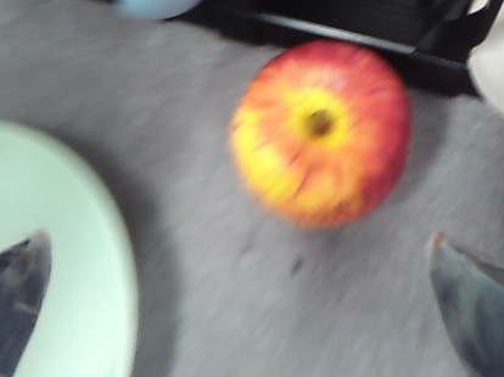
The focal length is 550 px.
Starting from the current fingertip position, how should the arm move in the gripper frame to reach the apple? Right by 2.8 centimetres, then up by 0.3 centimetres, then forward by 7.2 centimetres.
